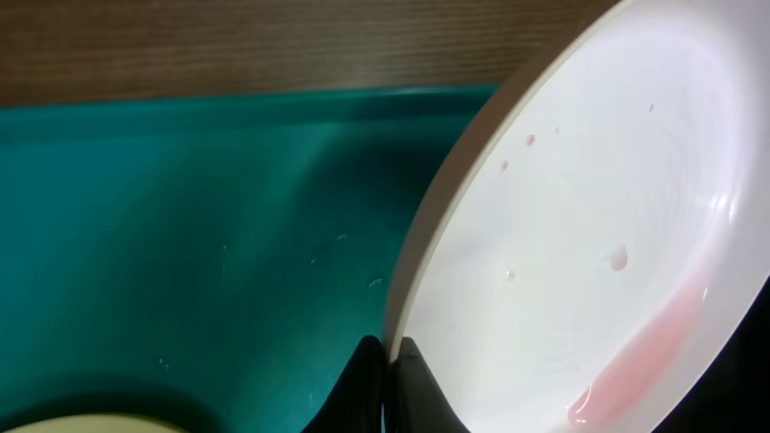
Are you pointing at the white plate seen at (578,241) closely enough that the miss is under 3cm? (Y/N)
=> N.
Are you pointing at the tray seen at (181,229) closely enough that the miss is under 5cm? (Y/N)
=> N.
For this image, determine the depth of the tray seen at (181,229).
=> 21.8cm.
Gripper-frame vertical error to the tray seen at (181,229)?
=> Down by 3.0cm.
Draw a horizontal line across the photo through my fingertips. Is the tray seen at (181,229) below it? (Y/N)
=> N.
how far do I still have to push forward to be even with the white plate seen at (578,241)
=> 4.4cm.
